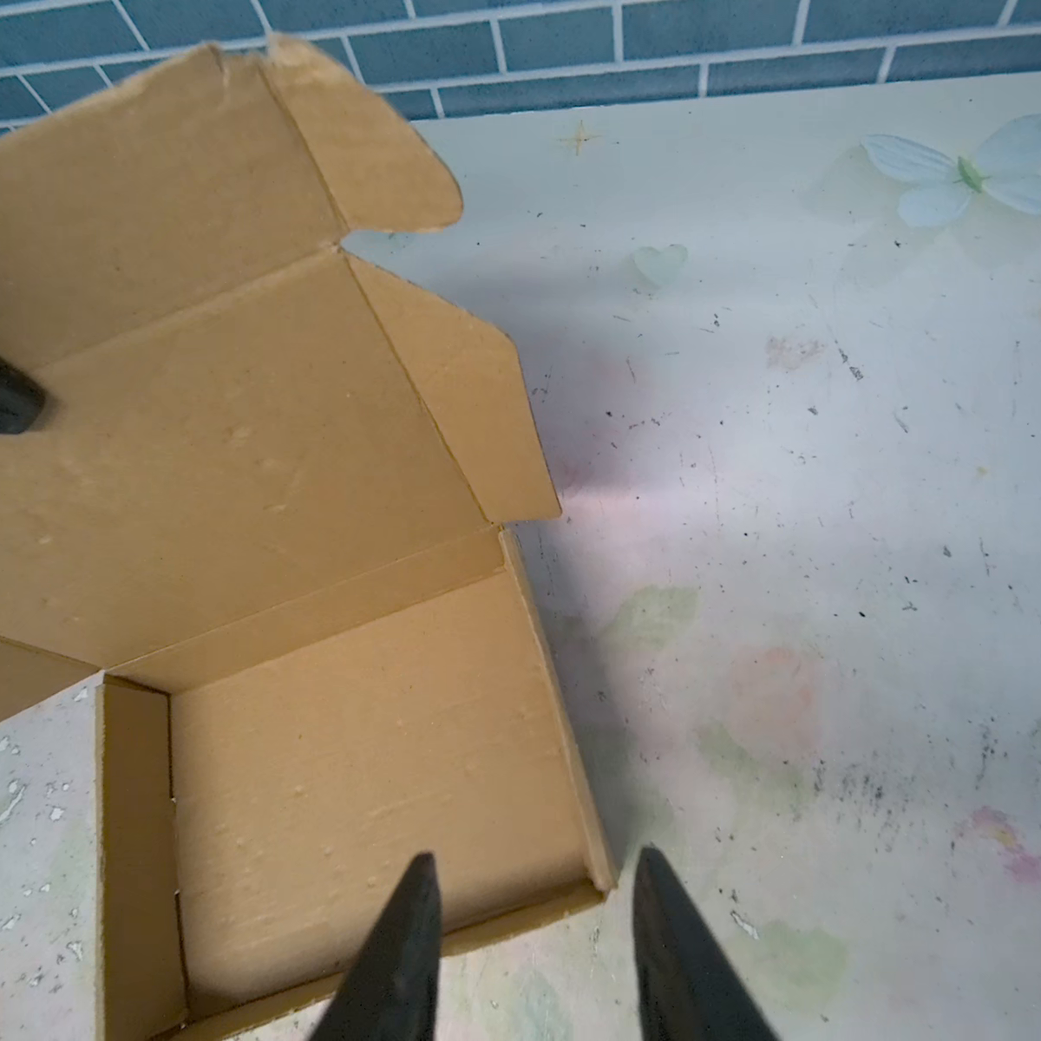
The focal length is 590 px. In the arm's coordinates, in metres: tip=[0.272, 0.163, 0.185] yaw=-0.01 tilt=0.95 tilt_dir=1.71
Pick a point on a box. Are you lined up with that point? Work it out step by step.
Box: pixel (238, 536)
Spot straight below the gripper: (599, 868)
Offset right in the picture ≈ -0.118 m
Offset up in the picture ≈ 0.102 m
Picture right, in the arm's axes = (cos(yaw), sin(yaw)) = (cos(-0.01), sin(-0.01)) = (1.000, -0.010)
Picture up, in the arm's axes = (-sin(yaw), cos(yaw)) = (0.010, 1.000)
Move = offset right × picture right + offset up × picture up = -0.118 × (1.000, -0.010) + 0.102 × (0.010, 1.000) = (-0.117, 0.103) m
New position = tip + move = (0.272, 0.163) + (-0.117, 0.103) = (0.155, 0.266) m
Length of the move = √((-0.117)² + 0.103²) = 0.156 m
Lined up (within 0.02 m)? 0.156 ≥ 0.02, so no
